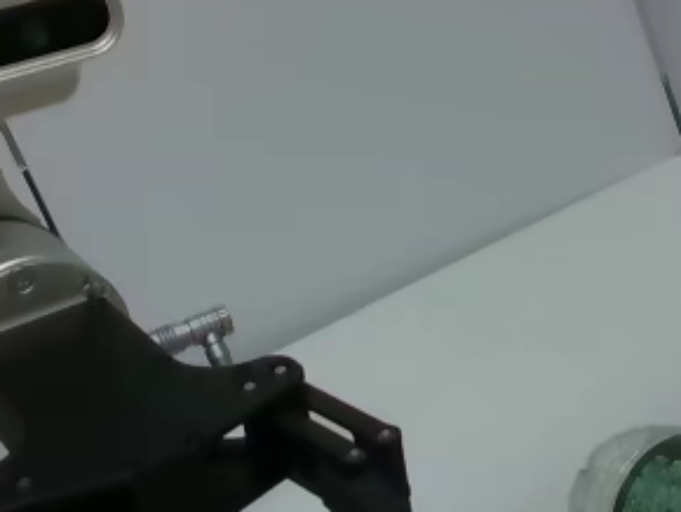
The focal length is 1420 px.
Operator: What's the distance to point (81,407) from the camera position?
(A) 22.8 cm (B) 35.0 cm
Robot: B
Operator: Tell me the distance from the viewpoint to point (590,120).
(A) 52.7 cm (B) 30.0 cm (C) 92.6 cm
Robot: C
Operator: In the actual world, point (327,290) is how far from point (172,266)?
(A) 5.0 cm (B) 10.0 cm (C) 19.7 cm
Robot: B
Operator: Say how far point (454,473) is from point (219,128).
(A) 85.9 cm (B) 53.0 cm (C) 32.7 cm
Robot: C
Operator: Can you tell if point (625,43) is more than 200 cm away from the camera?
(A) No (B) Yes
Robot: A
Operator: Judging by depth only, is point (327,290) nearer to the viewer than point (454,473)?
(A) Yes (B) No
Robot: B
